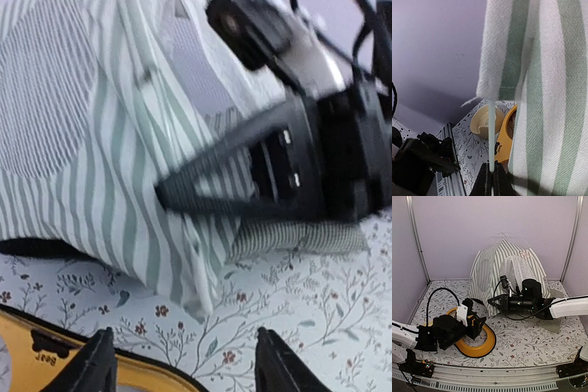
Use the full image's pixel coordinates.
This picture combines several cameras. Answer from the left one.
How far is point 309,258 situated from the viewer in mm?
439

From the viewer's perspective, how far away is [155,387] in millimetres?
222

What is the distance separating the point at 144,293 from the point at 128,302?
0.024 metres

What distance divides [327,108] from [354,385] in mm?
320

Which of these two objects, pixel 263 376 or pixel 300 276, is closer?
pixel 263 376

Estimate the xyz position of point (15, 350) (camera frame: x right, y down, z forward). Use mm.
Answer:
(-166, 144, 213)

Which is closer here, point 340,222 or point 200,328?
point 340,222

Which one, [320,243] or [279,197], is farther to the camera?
[320,243]

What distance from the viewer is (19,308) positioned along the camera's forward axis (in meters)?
0.293

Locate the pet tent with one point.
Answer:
(115, 195)

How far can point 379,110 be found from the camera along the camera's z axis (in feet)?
0.382

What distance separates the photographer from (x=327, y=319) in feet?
1.132

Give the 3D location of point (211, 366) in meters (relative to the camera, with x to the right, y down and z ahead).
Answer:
(0.018, 0.182, 0.281)

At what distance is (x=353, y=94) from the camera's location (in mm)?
118

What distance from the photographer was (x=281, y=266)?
0.417 m

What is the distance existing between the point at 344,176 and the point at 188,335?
10.18 inches

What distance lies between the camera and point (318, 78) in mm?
147

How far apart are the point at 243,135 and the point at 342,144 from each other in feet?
0.159
